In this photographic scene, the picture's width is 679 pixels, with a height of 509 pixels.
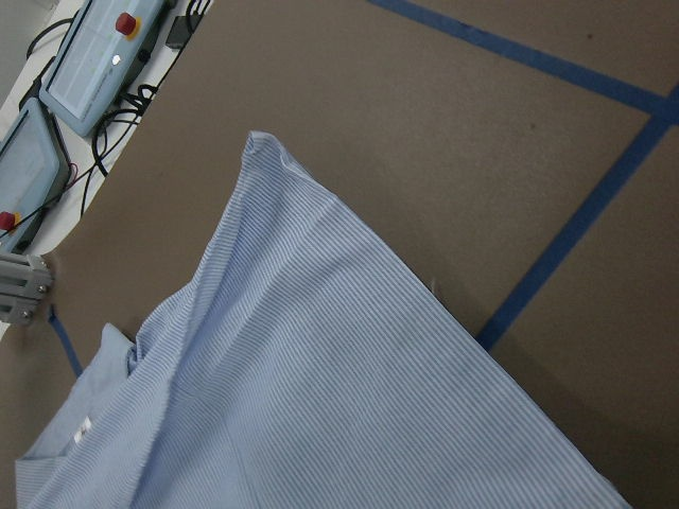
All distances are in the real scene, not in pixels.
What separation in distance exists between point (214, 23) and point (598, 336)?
417 mm

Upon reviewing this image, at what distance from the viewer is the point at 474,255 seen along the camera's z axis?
0.266 meters

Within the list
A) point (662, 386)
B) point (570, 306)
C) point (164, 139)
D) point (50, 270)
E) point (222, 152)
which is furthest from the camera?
point (50, 270)

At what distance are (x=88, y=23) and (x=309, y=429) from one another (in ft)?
2.584

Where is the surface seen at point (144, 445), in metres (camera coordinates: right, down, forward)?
(-0.145, 0.142, 0.361)

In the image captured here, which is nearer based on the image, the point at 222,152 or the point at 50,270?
the point at 222,152

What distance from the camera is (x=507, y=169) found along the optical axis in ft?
0.877

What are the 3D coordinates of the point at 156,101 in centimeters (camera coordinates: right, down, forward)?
(-18.1, -14.9, 48.1)

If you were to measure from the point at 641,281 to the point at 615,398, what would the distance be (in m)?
0.053

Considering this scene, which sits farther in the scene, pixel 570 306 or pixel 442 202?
pixel 442 202

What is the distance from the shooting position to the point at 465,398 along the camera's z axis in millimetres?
244

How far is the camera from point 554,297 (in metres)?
0.238

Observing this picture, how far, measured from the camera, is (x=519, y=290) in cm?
24.8

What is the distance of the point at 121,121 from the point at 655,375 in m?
0.713

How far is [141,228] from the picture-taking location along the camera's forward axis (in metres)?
0.443

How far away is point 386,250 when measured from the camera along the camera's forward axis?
0.284 m

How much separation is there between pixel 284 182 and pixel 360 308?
0.356 ft

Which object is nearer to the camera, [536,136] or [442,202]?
[536,136]

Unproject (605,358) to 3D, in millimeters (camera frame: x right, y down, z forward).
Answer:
(119, 48, 220)

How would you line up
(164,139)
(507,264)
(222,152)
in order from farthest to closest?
(164,139) > (222,152) > (507,264)

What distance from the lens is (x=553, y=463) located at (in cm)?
21.1

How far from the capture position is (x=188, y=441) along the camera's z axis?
0.342m

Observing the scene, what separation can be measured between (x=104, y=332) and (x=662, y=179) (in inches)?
16.05
